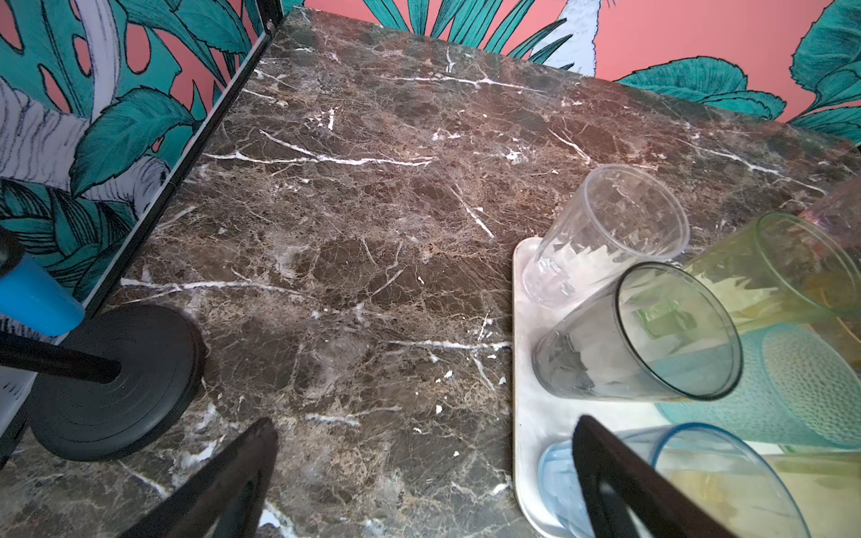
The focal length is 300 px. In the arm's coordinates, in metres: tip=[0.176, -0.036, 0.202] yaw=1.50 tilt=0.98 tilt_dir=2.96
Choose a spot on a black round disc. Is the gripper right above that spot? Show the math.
Black round disc: pixel (91, 421)
Where the gripper would land: (385, 435)
Offset right in the image: about -0.222 m
Offset up in the image: about 0.009 m
Image right, in the arm's axes = (cos(yaw), sin(yaw)) = (cos(1.50), sin(1.50)) = (0.071, 0.997)
Image up, in the arm's axes = (-sin(yaw), cos(yaw)) = (-0.997, 0.071)
Move = offset right * image right + offset up * image up = -0.222 * (0.071, 0.997) + 0.009 * (-0.997, 0.071) = (-0.025, -0.221) m
New position = tip + move = (0.176, -0.036) + (-0.025, -0.221) = (0.151, -0.257) m
Distance to move = sqrt((-0.025)^2 + (-0.221)^2) = 0.222 m
Lined up (within 0.02 m)? 0.222 >= 0.02, so no
